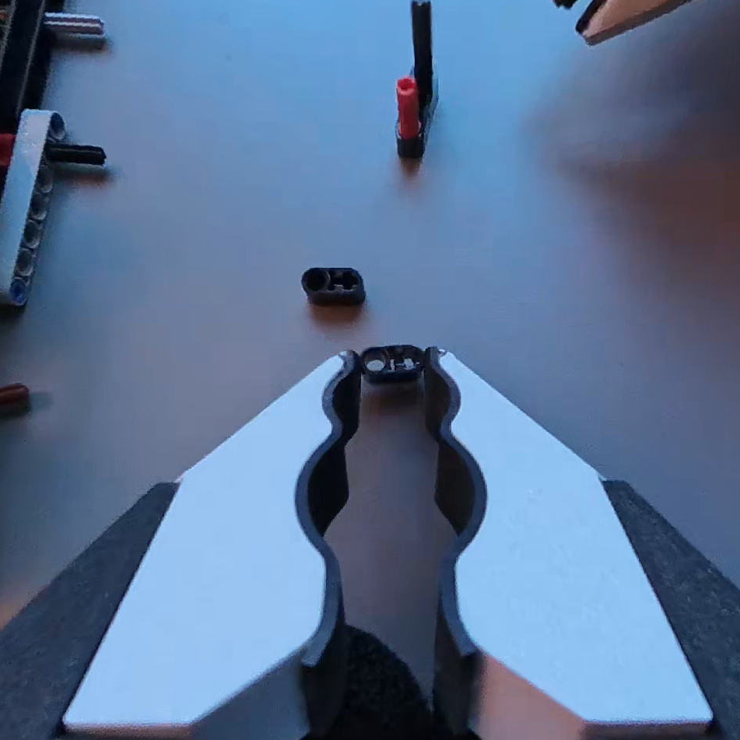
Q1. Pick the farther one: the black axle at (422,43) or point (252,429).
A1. The black axle at (422,43)

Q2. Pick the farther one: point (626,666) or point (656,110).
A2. Point (656,110)

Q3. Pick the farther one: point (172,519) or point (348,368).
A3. Point (348,368)

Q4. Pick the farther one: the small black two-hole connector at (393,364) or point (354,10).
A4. Point (354,10)

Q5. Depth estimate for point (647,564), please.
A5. 7.8 cm

